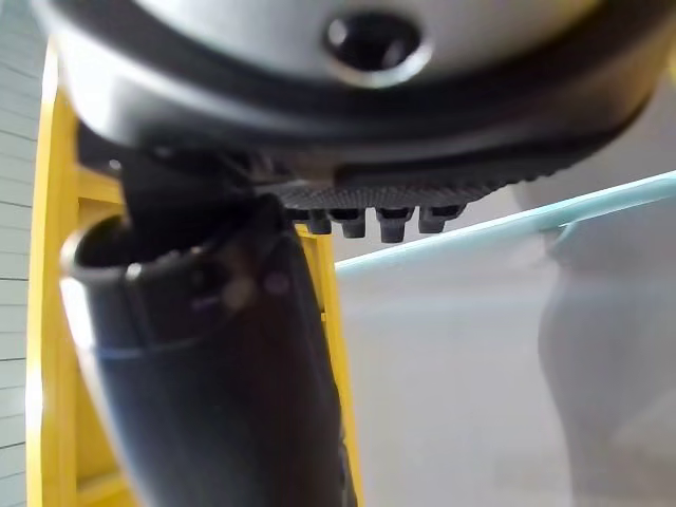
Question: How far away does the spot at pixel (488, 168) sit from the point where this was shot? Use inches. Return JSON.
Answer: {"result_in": 2.4}

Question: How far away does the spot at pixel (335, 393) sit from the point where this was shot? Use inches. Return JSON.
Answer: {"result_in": 3.0}

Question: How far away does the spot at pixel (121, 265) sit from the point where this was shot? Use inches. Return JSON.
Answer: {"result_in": 2.5}

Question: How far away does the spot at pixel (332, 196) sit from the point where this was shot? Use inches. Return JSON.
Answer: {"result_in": 3.0}

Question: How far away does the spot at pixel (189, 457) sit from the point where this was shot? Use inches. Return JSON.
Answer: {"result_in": 2.9}

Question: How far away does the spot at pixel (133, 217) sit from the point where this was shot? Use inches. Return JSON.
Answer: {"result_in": 2.5}

